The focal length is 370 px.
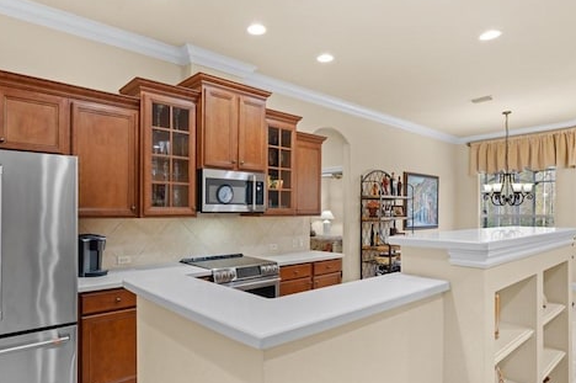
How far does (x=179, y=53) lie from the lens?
3.54 meters

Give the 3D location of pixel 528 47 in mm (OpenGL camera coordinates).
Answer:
(2224, 1330, -3717)

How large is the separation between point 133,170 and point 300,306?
7.62ft

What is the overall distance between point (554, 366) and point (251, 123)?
292 centimetres

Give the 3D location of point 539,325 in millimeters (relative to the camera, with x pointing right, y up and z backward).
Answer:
(1263, -681, -1948)

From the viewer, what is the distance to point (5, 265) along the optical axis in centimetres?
204

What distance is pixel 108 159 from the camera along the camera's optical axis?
2825 millimetres

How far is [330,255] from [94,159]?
2658 mm

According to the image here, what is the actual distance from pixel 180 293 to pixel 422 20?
2943 millimetres

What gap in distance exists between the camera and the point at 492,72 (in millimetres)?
4338

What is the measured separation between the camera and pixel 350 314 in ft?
3.43

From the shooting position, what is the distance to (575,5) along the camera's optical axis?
9.84 feet

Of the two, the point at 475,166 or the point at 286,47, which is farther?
the point at 475,166

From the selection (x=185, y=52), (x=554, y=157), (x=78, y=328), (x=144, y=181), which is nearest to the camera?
(x=78, y=328)

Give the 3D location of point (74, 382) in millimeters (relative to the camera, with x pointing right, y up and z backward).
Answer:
(-1390, -1240, -2283)

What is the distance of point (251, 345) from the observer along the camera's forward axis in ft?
2.77

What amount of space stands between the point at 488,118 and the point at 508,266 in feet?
18.1

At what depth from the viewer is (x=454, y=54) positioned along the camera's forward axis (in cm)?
385

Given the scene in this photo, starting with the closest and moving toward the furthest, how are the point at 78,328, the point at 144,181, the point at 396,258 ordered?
the point at 78,328 < the point at 144,181 < the point at 396,258

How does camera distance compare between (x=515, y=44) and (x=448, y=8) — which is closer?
(x=448, y=8)

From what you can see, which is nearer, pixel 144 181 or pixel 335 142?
pixel 144 181

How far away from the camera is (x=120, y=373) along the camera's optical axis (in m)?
2.58

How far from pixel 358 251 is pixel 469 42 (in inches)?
119
